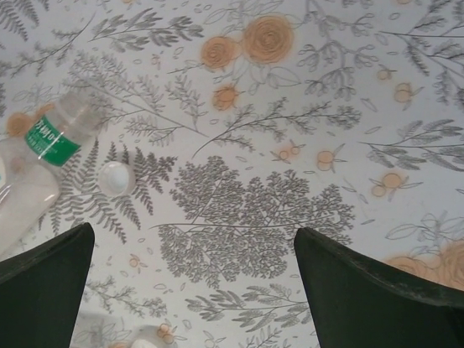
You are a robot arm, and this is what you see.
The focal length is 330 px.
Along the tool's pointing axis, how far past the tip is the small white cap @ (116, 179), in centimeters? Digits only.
11.6

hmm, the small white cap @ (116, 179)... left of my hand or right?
left

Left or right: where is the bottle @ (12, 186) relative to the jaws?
left

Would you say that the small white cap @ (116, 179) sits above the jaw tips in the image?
yes

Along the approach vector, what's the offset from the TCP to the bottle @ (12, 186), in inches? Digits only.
4.0

